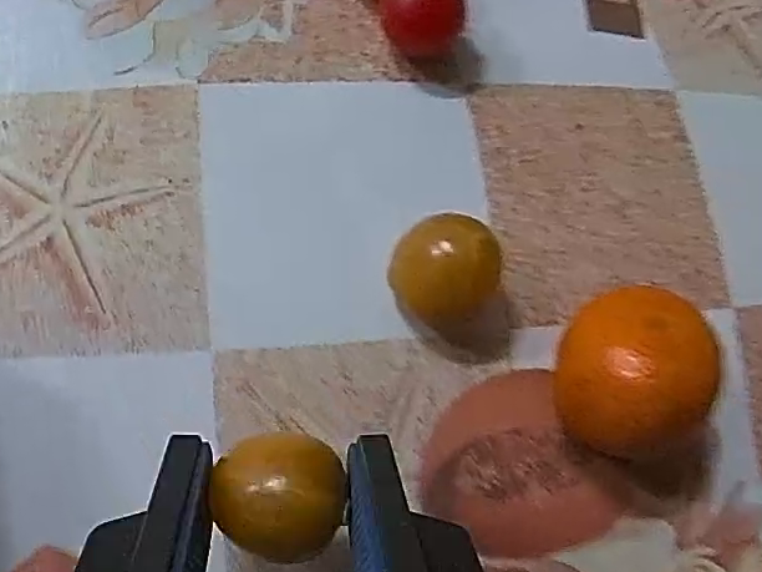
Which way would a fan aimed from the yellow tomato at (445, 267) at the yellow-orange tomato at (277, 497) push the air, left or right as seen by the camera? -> left
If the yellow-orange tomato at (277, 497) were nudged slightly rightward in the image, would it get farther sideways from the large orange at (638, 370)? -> no
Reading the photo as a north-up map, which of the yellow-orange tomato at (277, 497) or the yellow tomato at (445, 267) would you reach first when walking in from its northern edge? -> the yellow tomato
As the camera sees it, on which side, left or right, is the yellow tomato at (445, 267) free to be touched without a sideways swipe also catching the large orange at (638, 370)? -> left
